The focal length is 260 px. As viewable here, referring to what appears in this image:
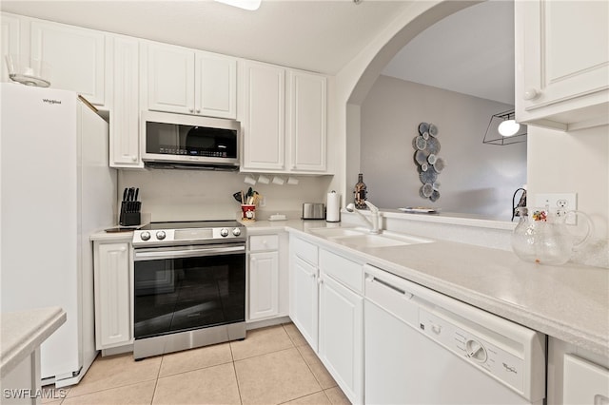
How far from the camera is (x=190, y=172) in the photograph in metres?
2.53

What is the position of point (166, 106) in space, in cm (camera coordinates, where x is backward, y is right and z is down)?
(-219, -117, -82)

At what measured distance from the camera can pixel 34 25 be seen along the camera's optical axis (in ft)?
6.12

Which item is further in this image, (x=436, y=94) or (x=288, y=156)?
(x=436, y=94)

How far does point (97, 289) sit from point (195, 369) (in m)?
0.86

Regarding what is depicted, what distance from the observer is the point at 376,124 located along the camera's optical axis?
3.16 m

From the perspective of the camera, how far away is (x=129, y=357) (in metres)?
1.86

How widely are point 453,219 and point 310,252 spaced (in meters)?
0.91

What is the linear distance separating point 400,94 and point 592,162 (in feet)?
8.70

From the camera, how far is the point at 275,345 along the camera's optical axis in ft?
6.61

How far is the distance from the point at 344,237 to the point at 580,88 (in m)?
1.42

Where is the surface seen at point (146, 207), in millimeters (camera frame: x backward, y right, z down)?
(-2398, -1469, 49)

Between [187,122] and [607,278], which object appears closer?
[607,278]

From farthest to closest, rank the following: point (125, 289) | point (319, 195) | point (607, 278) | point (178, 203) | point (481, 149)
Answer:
point (481, 149) > point (319, 195) > point (178, 203) > point (125, 289) > point (607, 278)

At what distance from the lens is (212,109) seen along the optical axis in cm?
232

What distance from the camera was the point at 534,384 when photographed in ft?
1.90

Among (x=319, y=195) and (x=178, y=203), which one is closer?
(x=178, y=203)

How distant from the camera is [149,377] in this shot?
65.2 inches

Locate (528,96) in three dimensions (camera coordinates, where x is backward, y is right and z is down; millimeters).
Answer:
(-861, 746, -353)

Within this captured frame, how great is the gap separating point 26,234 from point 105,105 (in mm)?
1091

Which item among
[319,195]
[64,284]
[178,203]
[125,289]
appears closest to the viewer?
[64,284]

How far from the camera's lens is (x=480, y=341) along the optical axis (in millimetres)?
684

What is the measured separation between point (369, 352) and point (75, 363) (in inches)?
69.5
